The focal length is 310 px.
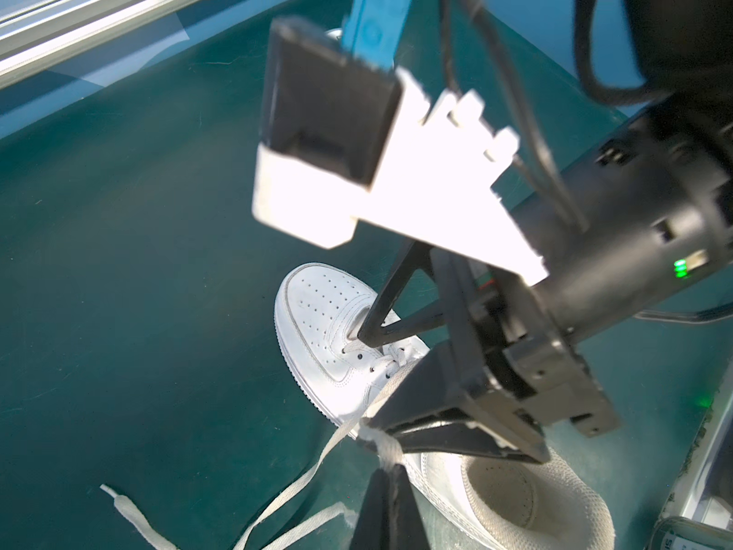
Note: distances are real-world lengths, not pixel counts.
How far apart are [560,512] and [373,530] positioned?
0.187 meters

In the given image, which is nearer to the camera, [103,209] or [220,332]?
[220,332]

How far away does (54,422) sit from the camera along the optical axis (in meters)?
0.254

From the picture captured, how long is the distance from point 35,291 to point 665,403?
0.613 m

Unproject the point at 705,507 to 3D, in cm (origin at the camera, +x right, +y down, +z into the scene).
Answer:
(32.0, 20.3, 25.1)

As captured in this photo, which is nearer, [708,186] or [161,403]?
[708,186]

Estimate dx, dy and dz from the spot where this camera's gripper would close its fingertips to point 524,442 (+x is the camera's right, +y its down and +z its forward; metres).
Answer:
(0.052, -0.002, 0.015)

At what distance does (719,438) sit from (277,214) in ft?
1.505

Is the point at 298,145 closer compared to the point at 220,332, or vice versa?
the point at 298,145

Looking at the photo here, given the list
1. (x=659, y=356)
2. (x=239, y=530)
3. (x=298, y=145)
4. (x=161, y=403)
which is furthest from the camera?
(x=659, y=356)

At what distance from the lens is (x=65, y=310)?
0.948 ft

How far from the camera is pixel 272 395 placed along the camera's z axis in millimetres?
270

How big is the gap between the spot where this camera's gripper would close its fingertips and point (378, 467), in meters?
0.190

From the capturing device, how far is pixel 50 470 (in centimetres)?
24.1

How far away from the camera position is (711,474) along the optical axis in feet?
0.858

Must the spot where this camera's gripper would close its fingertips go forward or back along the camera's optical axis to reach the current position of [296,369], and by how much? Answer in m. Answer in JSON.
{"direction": "forward", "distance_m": 0.165}

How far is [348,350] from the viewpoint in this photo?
22.6 cm

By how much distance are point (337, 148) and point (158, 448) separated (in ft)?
0.943

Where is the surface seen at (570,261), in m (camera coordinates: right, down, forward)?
(0.067, -0.004, 0.097)

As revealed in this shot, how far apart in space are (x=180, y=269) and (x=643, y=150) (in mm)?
342

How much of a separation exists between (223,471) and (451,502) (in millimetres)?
182

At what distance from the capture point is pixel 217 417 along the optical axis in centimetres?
26.1

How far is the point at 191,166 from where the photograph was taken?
355 millimetres

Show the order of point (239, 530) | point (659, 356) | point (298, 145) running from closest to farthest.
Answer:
point (298, 145) → point (239, 530) → point (659, 356)

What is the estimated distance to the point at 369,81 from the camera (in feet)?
0.219

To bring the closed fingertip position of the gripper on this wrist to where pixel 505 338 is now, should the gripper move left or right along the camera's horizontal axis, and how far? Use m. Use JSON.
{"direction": "right", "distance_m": 0.040}

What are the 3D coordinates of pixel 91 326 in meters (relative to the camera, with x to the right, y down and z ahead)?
(-0.240, 0.043, 0.285)
